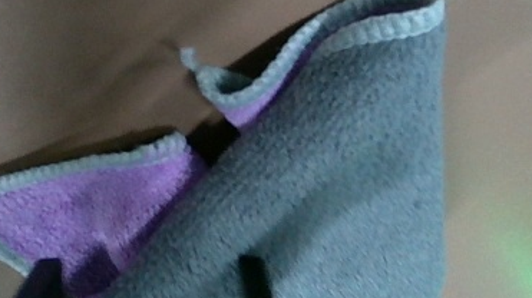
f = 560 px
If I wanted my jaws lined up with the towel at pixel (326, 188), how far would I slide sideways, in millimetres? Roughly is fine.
right by 46
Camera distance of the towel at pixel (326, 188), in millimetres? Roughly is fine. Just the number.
143
